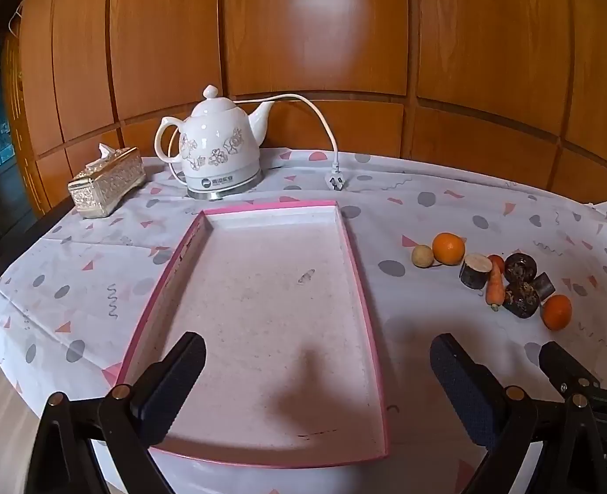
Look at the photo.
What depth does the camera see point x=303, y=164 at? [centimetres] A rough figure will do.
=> The camera is 53 centimetres from point x=303, y=164.
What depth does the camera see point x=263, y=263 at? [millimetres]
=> The depth is 295 millimetres.
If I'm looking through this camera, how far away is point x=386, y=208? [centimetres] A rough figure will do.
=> It's roughly 38 centimetres from the lens.
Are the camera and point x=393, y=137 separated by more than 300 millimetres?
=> yes
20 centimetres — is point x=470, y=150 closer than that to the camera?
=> no
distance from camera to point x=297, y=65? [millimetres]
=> About 442 millimetres.
